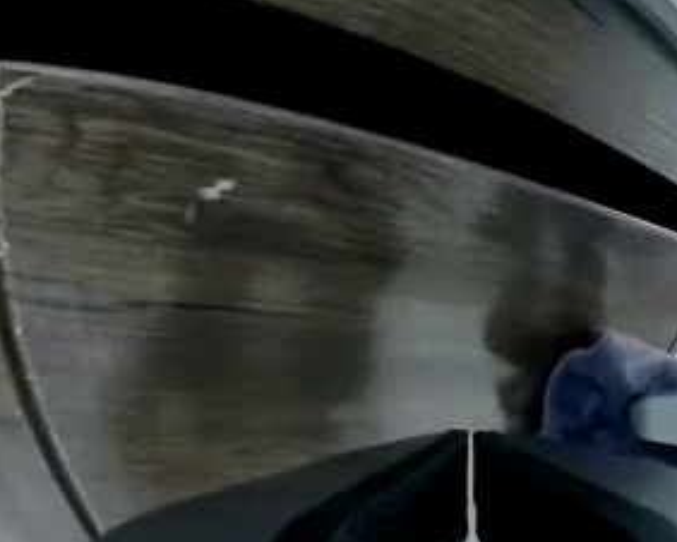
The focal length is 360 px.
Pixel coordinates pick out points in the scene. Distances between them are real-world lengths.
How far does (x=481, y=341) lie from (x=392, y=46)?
12.3 centimetres

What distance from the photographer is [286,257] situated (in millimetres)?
120

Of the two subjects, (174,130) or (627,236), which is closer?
(174,130)

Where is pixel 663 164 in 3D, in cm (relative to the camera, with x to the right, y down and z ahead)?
(14.2, -5.0, 11.6)

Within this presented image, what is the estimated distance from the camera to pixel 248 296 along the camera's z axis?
12.5 cm

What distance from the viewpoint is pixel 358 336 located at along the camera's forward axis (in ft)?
0.458

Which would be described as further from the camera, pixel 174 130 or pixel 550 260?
pixel 550 260

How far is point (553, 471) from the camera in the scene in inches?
2.56

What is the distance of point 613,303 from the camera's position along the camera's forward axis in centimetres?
15.7

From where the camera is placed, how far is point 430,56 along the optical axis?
91 millimetres

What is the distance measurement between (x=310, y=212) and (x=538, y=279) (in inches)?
3.93

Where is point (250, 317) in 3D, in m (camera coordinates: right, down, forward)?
(-0.030, 0.016, 0.129)

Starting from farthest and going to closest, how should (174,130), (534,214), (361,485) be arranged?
(534,214) > (174,130) > (361,485)

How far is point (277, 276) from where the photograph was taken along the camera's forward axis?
12.3 cm

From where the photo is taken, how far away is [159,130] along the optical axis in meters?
0.098

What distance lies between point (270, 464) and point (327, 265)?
10.7cm

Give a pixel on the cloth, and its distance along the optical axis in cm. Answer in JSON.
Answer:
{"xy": [610, 382], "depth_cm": 14.5}
